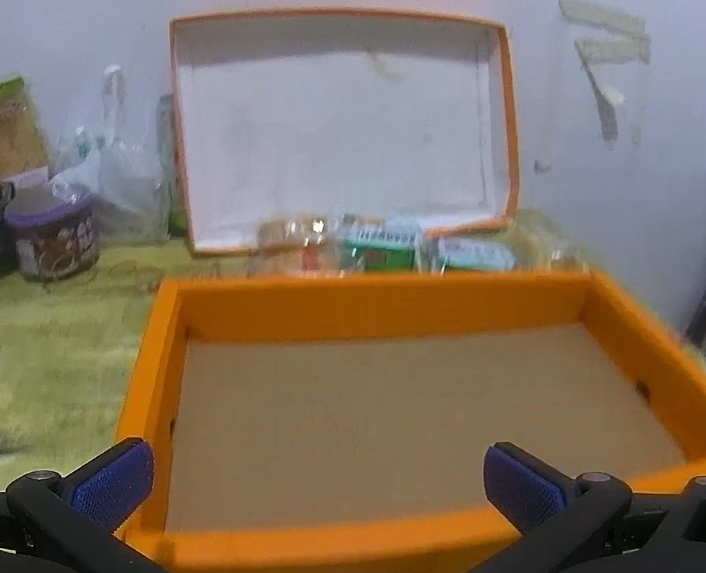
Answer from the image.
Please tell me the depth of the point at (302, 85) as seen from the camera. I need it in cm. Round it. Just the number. 56
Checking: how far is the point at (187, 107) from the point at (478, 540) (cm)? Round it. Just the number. 51
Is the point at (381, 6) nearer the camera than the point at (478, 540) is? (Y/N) N.
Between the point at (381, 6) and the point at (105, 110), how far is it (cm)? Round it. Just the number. 35
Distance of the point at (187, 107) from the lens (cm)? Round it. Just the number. 53
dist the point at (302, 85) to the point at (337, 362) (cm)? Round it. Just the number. 34
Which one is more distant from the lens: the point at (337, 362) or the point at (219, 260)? point at (219, 260)
